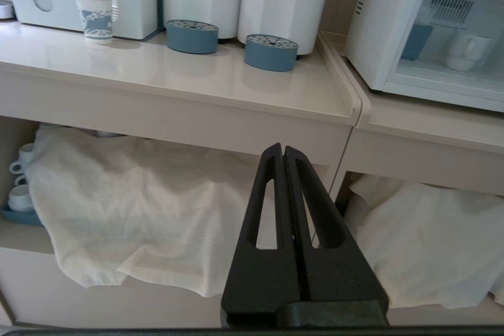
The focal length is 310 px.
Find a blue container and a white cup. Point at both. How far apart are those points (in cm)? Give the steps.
Blue container: at (191, 34), depth ≈ 67.6 cm
White cup: at (20, 201), depth ≈ 81.7 cm
Offset in the image plane ≈ 61.8 cm
Depth offset = 81.7 - 67.6 = 14.1 cm
Distance = √(offset in the image plane² + depth offset²) = √(61.8² + 14.1²) = 63.4 cm
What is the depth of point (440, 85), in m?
0.608
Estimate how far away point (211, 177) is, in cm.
77.3
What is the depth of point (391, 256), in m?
0.813
